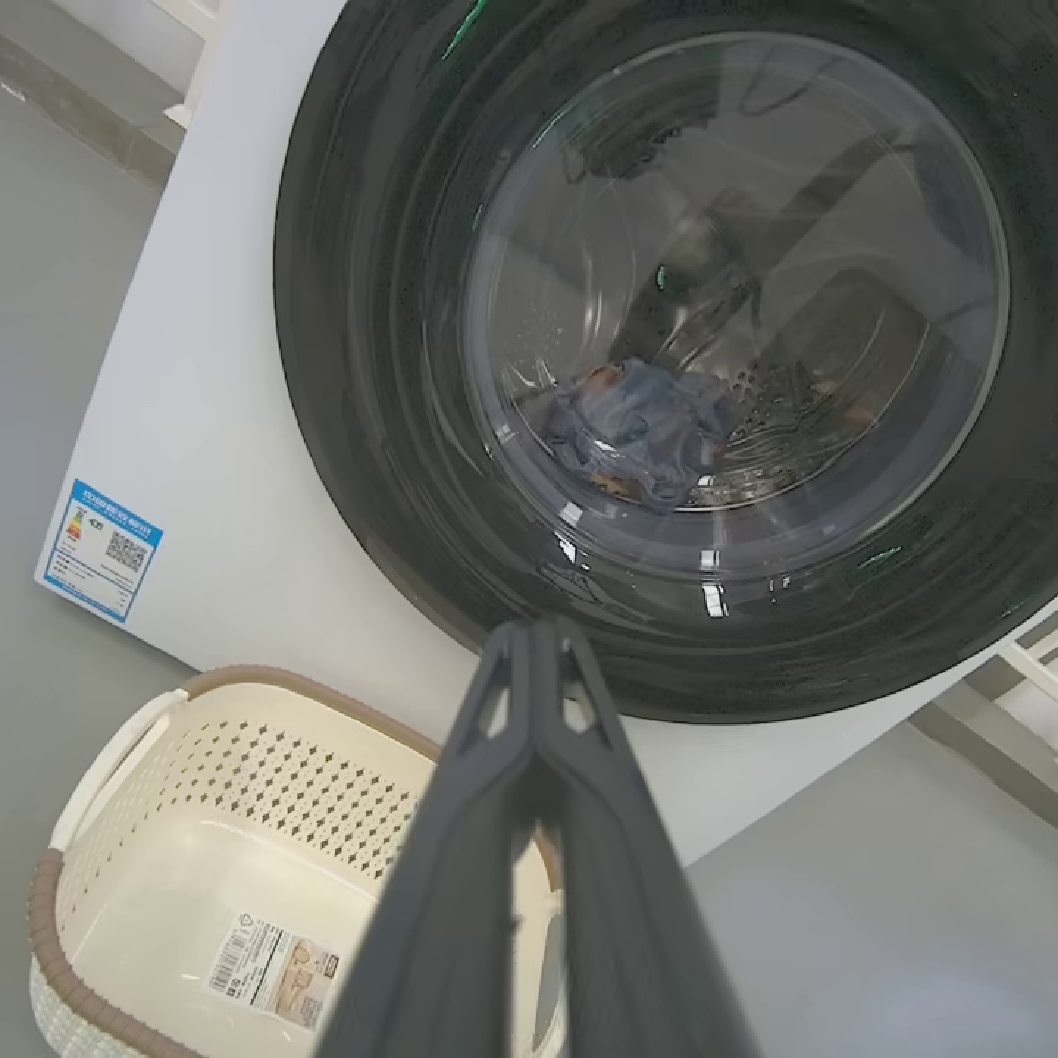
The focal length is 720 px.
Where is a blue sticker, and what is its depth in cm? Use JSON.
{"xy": [105, 545], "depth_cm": 49.8}
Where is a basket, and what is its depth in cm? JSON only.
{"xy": [241, 805], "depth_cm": 49.7}
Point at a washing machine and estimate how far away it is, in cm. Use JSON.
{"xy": [731, 325], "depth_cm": 40.4}
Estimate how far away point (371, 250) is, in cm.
35.4
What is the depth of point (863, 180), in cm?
34.4
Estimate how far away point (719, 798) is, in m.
0.561
